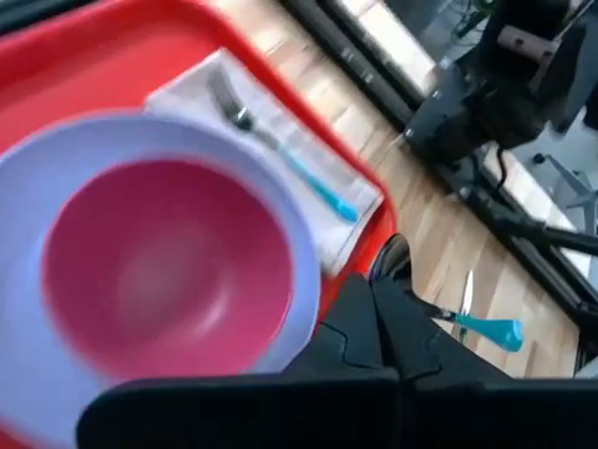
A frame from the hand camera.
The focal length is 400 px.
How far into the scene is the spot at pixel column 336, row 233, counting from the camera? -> It's roughly 41.9 centimetres from the lens.
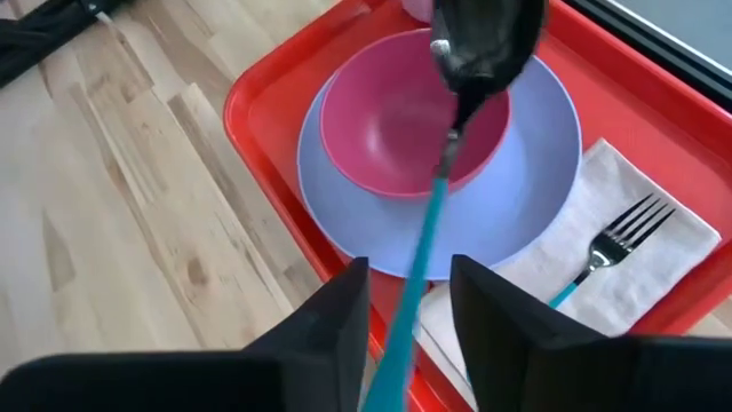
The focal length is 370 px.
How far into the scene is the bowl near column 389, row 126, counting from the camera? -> It's roughly 35.9 centimetres from the lens.
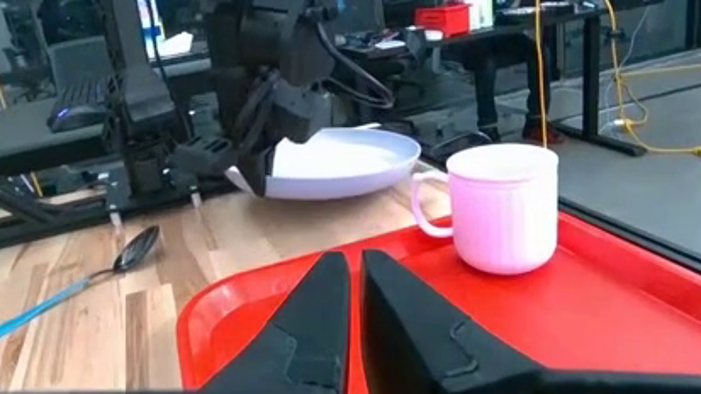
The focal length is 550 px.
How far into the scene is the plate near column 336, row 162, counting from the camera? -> It's roughly 76.5 centimetres from the lens.
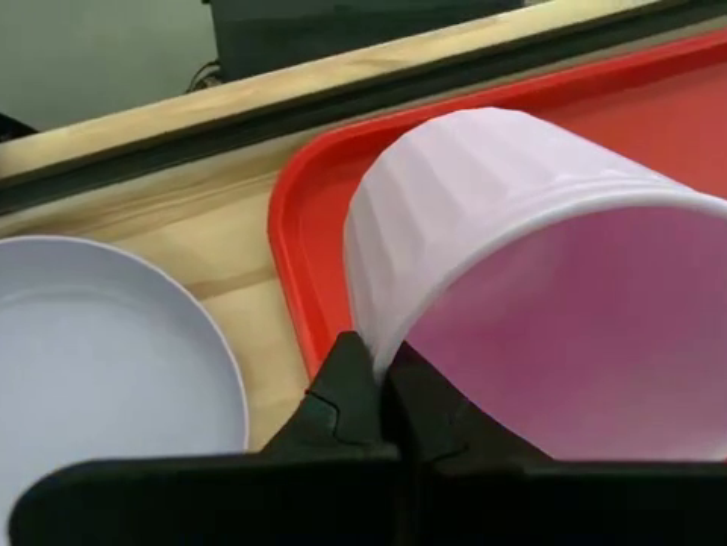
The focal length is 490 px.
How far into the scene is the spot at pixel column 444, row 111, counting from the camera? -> It's roughly 35.2 centimetres from the lens.
